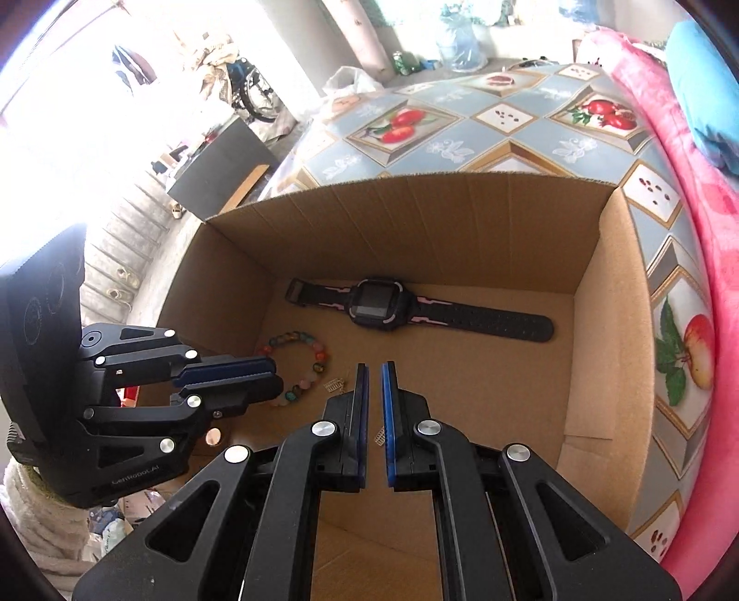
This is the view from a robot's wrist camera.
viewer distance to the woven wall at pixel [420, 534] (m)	no woven wall in this image
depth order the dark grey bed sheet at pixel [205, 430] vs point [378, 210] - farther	not in view
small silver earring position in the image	[336, 384]
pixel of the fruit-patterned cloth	[462, 134]
